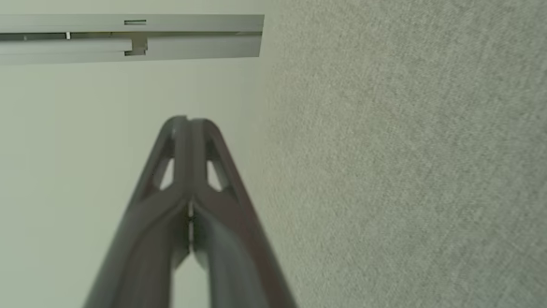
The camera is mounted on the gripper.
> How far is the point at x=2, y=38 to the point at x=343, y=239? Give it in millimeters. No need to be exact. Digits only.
575
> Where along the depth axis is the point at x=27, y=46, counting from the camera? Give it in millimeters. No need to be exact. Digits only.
614
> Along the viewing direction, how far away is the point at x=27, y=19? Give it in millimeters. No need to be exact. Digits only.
597
